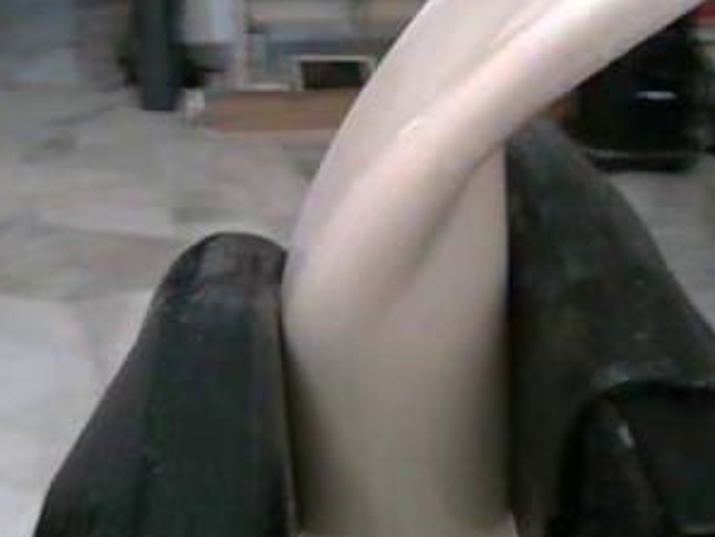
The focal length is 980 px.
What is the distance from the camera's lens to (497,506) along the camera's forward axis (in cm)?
8.3

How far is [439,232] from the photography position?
7.0 cm

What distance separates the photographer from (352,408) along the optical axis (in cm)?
7.6

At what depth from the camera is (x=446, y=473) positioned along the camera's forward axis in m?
0.079

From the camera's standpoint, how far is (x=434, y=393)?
0.244 feet

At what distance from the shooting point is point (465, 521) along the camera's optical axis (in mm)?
83

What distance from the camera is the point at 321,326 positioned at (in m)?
0.073

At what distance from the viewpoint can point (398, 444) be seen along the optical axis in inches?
3.01

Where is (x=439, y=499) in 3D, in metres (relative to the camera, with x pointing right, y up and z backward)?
(0.007, -0.019, -0.080)

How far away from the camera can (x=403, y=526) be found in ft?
0.267
